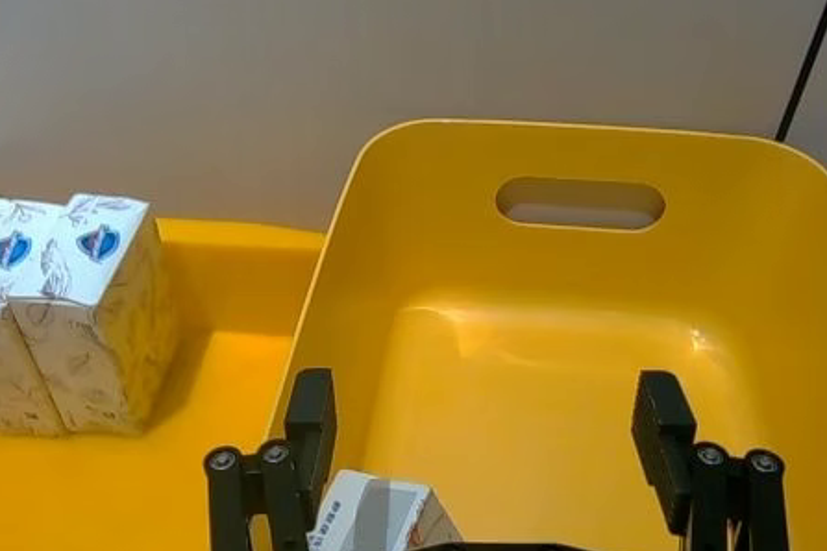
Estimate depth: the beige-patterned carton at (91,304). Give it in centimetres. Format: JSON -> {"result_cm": 27.5}
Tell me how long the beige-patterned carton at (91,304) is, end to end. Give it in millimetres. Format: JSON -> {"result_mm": 108}
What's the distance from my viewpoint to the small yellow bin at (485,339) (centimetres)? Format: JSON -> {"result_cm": 38.8}
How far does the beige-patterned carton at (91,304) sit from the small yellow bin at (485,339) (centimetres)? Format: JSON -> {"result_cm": 19.5}
